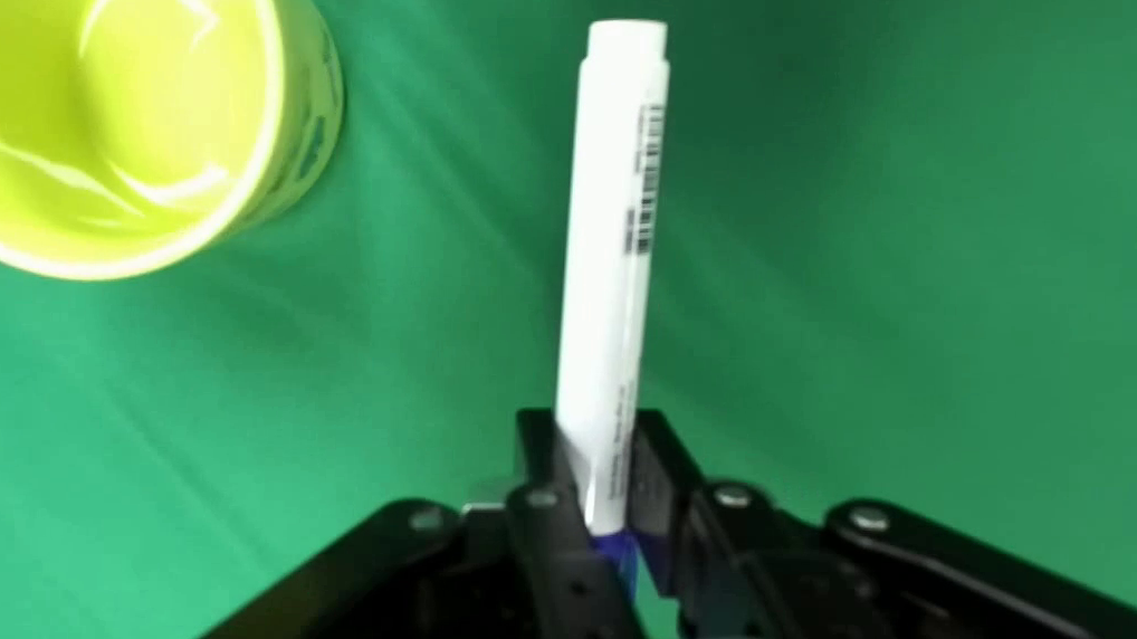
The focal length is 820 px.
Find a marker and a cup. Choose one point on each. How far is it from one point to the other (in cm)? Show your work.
Marker: pixel (624, 77), depth: about 13.6 cm
Cup: pixel (98, 102), depth: about 24.4 cm
Offset in the image plane: about 13.7 cm
Depth offset = 24.4 - 13.6 = 10.8 cm
Distance = sqrt(offset in the image plane^2 + depth offset^2) = sqrt(13.7^2 + 10.8^2) = 17.4 cm
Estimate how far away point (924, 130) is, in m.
0.251
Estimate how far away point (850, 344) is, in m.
0.269
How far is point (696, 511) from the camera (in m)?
0.126
